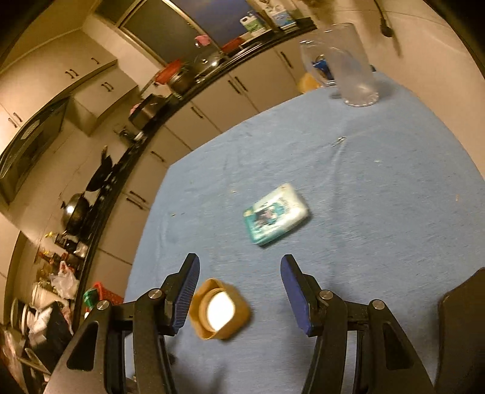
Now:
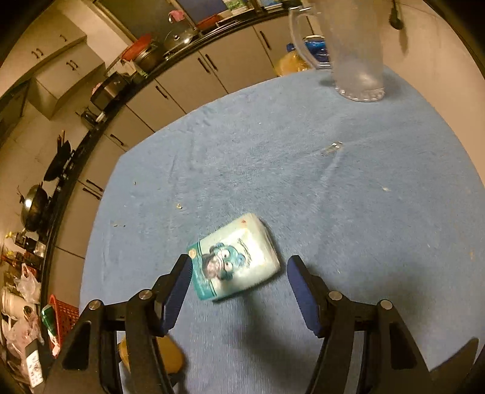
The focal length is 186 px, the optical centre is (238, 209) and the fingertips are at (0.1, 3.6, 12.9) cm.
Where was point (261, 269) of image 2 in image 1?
[295, 213]
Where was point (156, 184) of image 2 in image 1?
[212, 180]
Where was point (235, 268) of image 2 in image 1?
[278, 216]
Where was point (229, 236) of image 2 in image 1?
[274, 197]
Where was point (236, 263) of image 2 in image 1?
[279, 212]
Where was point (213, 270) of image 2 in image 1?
[263, 220]
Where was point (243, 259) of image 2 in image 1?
[283, 209]
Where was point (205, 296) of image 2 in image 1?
[256, 239]
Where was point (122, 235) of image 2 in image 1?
[180, 220]
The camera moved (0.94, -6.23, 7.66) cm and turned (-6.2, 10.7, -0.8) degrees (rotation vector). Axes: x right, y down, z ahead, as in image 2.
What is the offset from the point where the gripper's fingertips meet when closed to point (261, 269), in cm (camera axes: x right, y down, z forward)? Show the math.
Match in image 1: (295, 213)
Lens distortion: small
Without the rotation = (295, 213) rotated by (6.2, -10.7, 0.8) degrees = (259, 194)
Shift in y = 194 - 269 = -75 px
Pixels from centre = 194 - 209 = -15 px
Depth = (focal length * move down - pixels from centre * move ahead) / shift = (186 * (-6.23) - (-15) * 7.66) / (-75) = (-1158.78 - (-114.9)) / (-75) = -1043.88 / (-75) = 13.9 cm
Right of the camera = (x - centre x) * depth / focal length = (261 - 238) * 13.9 / 186 = 1.7 cm
Down from the camera = (y - centre y) * depth / focal length = (269 - 209) * 13.9 / 186 = 4.5 cm
Offset = (right, down, depth) - fingertips = (1.7, 4.5, 13.9) - (0.1, 3.6, 12.9) = (1.6, 0.9, 1.0) cm
Between the fingers? maybe
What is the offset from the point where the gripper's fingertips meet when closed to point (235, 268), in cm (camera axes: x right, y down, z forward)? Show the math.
Match in image 1: (278, 216)
Lens distortion: small
Without the rotation = (278, 216) rotated by (6.2, -10.7, 0.8) degrees = (243, 196)
Shift in y = 196 - 268 = -72 px
Pixels from centre = 196 - 209 = -13 px
Depth = (focal length * move down - pixels from centre * move ahead) / shift = (186 * (-6.23) - (-13) * 7.66) / (-72) = (-1158.78 - (-99.58)) / (-72) = -1059.2 / (-72) = 14.7 cm
Right of the camera ~ -0.3 cm
Down from the camera ~ 4.9 cm
Offset = (right, down, depth) - fingertips = (-0.3, 4.9, 14.7) - (0.1, 3.6, 12.9) = (-0.4, 1.3, 1.8) cm
Between the fingers? maybe
